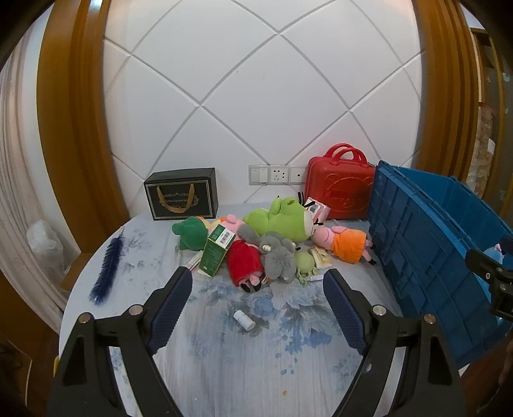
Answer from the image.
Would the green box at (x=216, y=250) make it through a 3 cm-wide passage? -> No.
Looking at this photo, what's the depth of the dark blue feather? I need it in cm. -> 53.0
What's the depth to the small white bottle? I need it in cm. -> 40.9
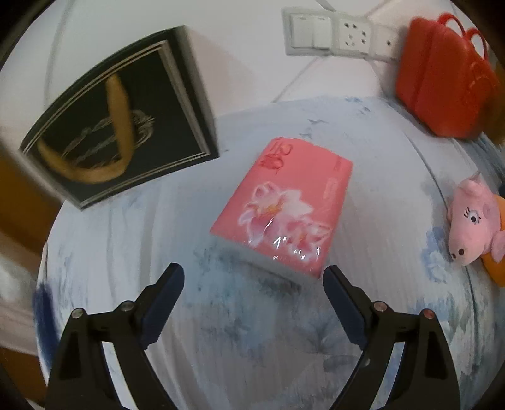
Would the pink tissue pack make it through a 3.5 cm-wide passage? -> No.
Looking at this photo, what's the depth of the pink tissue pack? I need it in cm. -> 13.5
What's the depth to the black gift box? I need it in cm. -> 14.6
